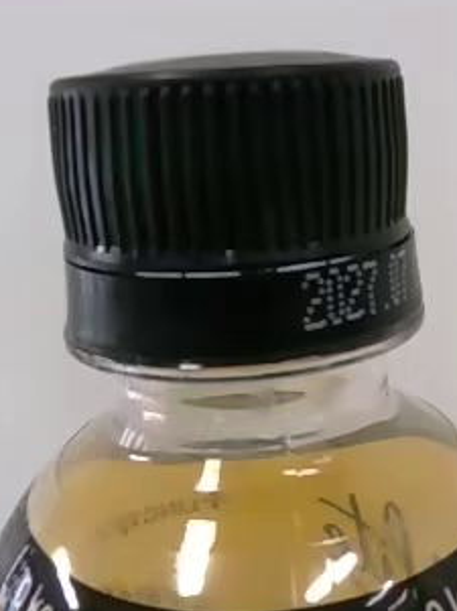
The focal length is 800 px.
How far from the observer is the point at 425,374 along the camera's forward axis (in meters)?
0.383

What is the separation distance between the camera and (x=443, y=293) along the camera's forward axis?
0.381 meters

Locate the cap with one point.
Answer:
[234, 232]

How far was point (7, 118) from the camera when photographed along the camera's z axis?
1.456ft

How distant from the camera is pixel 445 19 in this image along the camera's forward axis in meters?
0.398

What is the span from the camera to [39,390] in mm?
455

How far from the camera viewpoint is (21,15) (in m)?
0.435
